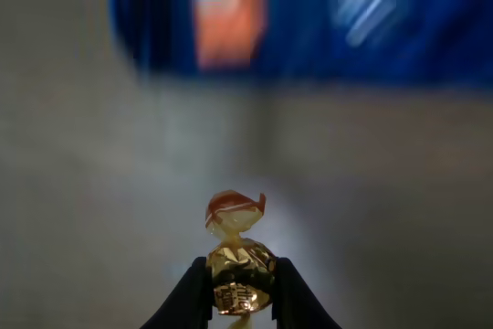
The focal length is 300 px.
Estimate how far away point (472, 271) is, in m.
0.23
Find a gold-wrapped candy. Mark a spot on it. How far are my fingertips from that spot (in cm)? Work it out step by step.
Where the fingertips would meet: at (249, 259), depth ≈ 9.9 cm
Gold-wrapped candy: at (236, 263), depth ≈ 8.2 cm
Forward = object depth - fingertip depth = 8.2 - 9.9 = -1.7 cm
Right of the fingertips ≈ -0.3 cm
Down from the fingertips ≈ -0.4 cm
Straight-line distance = √(forward² + right² + down²) = √((-1.7)² + (-0.3)² + (-0.4)²) = 1.8 cm
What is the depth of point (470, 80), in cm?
20.2
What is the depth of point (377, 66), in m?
0.20
